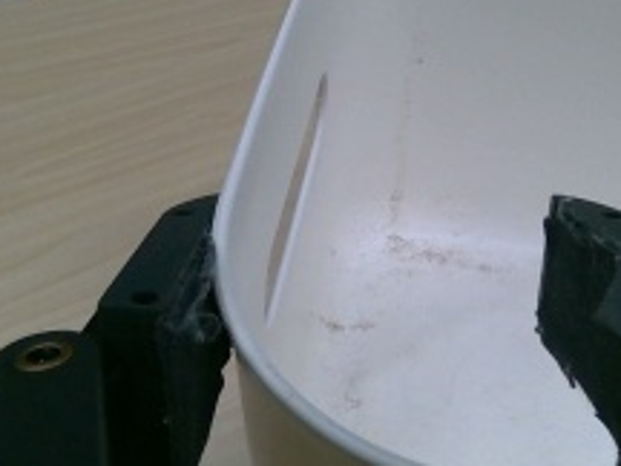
**what depth is the surface at [136, 81] at
Answer in centimeters.**
Its depth is about 36.3 centimeters.

**Would you say the surface at [96, 116] or the surface at [375, 358] is farther from the camera?**
I'd go with the surface at [96, 116].

**Give me the range from the camera to the surface at [50, 220]. Answer in centimeters.**
It's 28.8 centimeters away.

**At what distance from the camera does the surface at [369, 87] appear, in centimeters?**
Around 23.6 centimeters.

**What's the range from the camera to the surface at [444, 332], in centimeters?**
About 24.3 centimeters.

**Checking: how far is the surface at [409, 320] from my camera right now, in centimeters?**
That's 24.7 centimeters.

